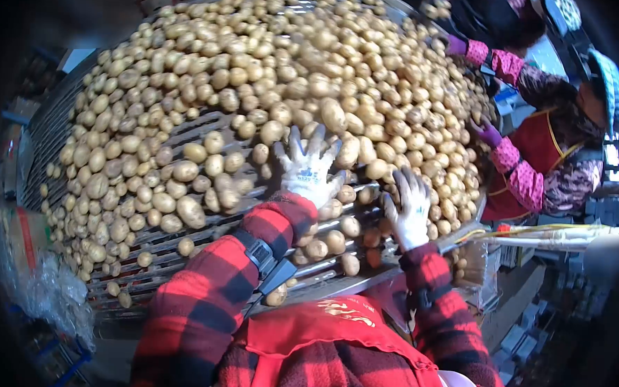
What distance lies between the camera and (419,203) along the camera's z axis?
0.386 m

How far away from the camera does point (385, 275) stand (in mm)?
496

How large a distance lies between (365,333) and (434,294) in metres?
0.198

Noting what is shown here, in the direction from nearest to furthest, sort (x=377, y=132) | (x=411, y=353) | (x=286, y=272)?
1. (x=411, y=353)
2. (x=286, y=272)
3. (x=377, y=132)

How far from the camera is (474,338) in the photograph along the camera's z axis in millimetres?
188

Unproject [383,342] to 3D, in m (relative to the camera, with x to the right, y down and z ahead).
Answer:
(0.078, 0.159, 0.179)

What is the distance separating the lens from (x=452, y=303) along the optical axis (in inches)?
11.08

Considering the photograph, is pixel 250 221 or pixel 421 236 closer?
pixel 250 221

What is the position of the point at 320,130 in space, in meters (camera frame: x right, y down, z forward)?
(0.021, -0.127, 0.420)

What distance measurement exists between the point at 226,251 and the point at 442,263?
1.245 ft

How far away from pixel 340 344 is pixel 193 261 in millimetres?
217

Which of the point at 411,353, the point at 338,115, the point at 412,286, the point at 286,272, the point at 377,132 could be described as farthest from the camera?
the point at 377,132

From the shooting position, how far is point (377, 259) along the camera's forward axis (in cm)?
52.8

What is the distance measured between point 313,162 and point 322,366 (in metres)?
0.336

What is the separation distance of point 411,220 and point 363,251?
18.8cm

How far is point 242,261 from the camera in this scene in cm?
28.0

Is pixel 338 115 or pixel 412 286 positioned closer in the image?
pixel 412 286

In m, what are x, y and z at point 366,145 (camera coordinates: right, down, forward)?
(0.131, -0.111, 0.473)

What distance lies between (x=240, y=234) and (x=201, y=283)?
0.118 meters

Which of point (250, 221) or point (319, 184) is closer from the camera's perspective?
point (250, 221)

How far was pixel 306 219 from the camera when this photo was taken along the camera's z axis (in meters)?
0.357

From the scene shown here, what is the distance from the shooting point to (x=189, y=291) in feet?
0.707

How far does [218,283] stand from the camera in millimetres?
246
